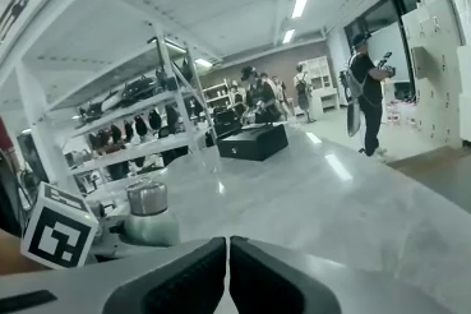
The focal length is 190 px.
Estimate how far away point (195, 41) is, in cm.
411.7
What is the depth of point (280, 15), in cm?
372.7
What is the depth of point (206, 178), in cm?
65.1
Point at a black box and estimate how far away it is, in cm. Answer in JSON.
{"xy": [253, 144], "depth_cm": 61.8}
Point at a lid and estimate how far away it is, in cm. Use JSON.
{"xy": [146, 197], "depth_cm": 23.0}
